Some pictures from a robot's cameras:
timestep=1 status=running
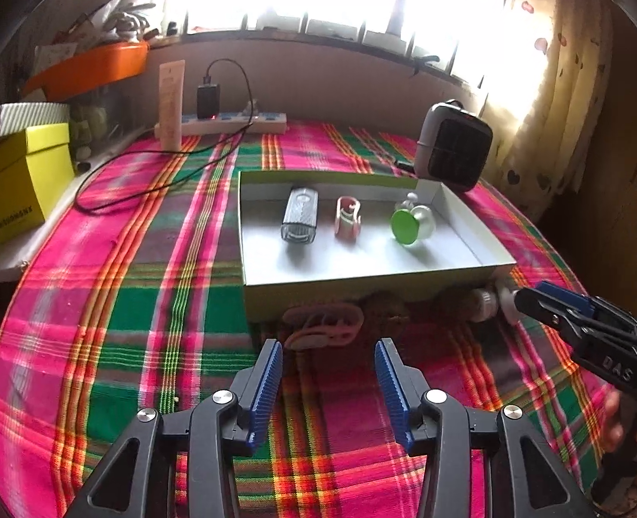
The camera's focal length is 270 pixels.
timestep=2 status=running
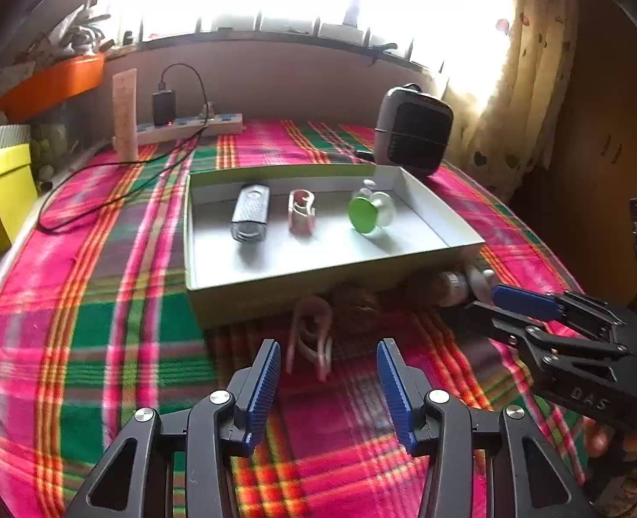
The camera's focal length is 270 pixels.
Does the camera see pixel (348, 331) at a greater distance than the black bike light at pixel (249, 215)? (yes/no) No.
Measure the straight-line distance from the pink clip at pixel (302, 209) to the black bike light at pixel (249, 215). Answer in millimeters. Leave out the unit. 54
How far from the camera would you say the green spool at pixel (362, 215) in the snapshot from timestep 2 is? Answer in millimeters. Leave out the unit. 231
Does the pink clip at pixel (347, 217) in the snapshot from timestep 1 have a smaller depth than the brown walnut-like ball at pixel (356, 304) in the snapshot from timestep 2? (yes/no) No.
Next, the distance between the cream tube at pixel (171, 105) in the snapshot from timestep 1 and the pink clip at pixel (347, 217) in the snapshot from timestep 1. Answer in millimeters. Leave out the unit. 305
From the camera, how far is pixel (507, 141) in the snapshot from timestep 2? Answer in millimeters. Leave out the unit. 645
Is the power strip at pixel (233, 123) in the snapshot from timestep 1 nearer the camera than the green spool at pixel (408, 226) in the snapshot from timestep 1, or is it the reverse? green spool
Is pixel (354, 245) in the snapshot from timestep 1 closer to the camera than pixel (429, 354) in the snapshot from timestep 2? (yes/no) No.
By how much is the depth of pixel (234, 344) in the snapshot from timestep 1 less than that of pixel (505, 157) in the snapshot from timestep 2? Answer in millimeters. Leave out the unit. 535
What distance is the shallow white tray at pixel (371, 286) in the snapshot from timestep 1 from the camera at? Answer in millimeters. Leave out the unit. 162
